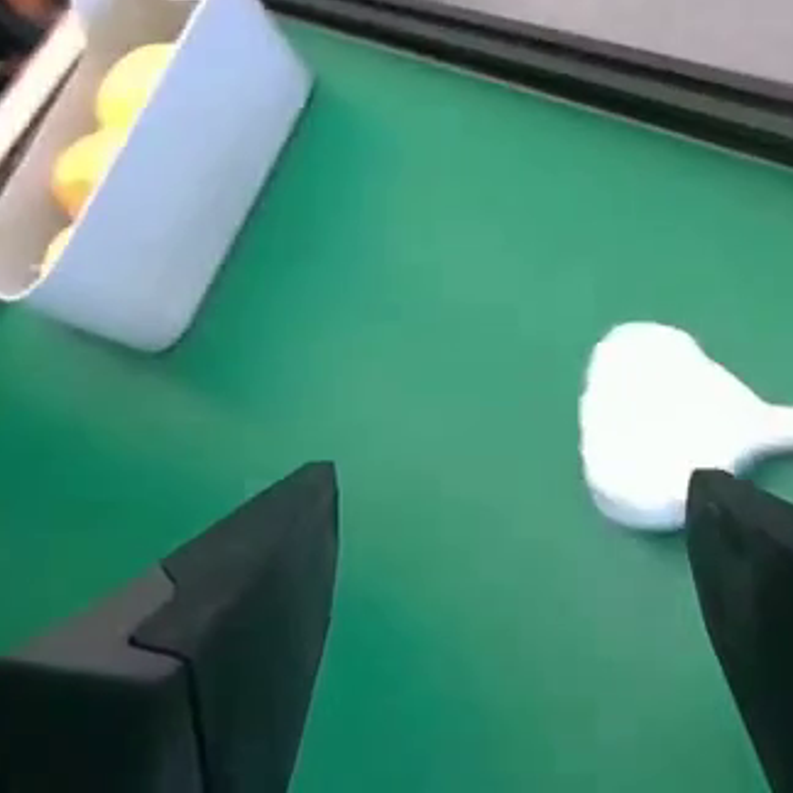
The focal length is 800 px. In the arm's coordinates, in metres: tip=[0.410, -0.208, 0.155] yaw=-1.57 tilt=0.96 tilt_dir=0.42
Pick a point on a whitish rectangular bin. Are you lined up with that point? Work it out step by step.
Whitish rectangular bin: pixel (135, 145)
Going straight down, the gripper lands at: (745, 639)
Error right in the image ≈ -0.205 m
Error up in the image ≈ 0.208 m
Image right, in the arm's axes = (cos(yaw), sin(yaw)) = (cos(-1.57), sin(-1.57)) = (0.001, -1.000)
Image up, in the arm's axes = (-sin(yaw), cos(yaw)) = (1.000, 0.001)
Move = error right * image right + error up * image up = -0.205 * (0.001, -1.000) + 0.208 * (1.000, 0.001) = (0.208, 0.205) m
Target = tip + move = (0.410, -0.208) + (0.208, 0.205) = (0.618, -0.003) m
Distance to move = sqrt(0.208^2 + 0.205^2) = 0.292 m
Lined up (within 0.02 m)? 0.292 >= 0.02, so no
